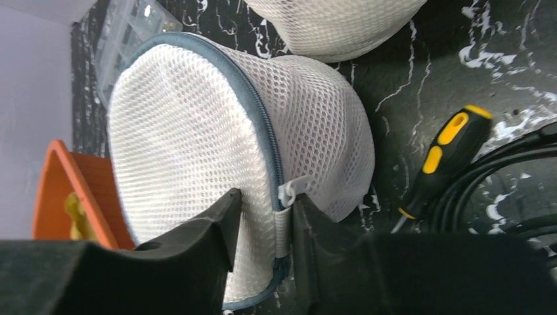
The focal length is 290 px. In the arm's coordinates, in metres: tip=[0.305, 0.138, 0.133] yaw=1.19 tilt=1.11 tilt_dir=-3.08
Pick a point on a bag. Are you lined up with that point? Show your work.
Bag: at (190, 131)
Going straight down, the gripper lands at: (264, 194)
Error right in the image: about -0.035 m
Error up in the image: about 0.034 m
Image right, in the arm's axes = (cos(yaw), sin(yaw)) = (cos(1.19), sin(1.19)) = (0.372, 0.928)
Image up, in the arm's axes = (-sin(yaw), cos(yaw)) = (-0.928, 0.372)
Move = error right * image right + error up * image up = -0.035 * (0.372, 0.928) + 0.034 * (-0.928, 0.372) = (-0.045, -0.020) m
Goal = tip + move = (0.305, 0.138) + (-0.045, -0.020) = (0.260, 0.118) m
Length of the move = sqrt((-0.045)^2 + (-0.020)^2) = 0.049 m
Lined up (within 0.02 m)? 0.049 >= 0.02, so no
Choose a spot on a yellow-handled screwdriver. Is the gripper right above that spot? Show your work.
Yellow-handled screwdriver: at (440, 157)
Going straight down, the gripper lands at: (264, 194)
Error right in the image: about 0.065 m
Error up in the image: about 0.021 m
Image right, in the arm's axes = (cos(yaw), sin(yaw)) = (cos(1.19), sin(1.19)) = (0.372, 0.928)
Image up, in the arm's axes = (-sin(yaw), cos(yaw)) = (-0.928, 0.372)
Move = error right * image right + error up * image up = 0.065 * (0.372, 0.928) + 0.021 * (-0.928, 0.372) = (0.005, 0.068) m
Goal = tip + move = (0.305, 0.138) + (0.005, 0.068) = (0.310, 0.206) m
Length of the move = sqrt(0.005^2 + 0.068^2) = 0.068 m
Lined up (within 0.02 m)? 0.068 >= 0.02, so no
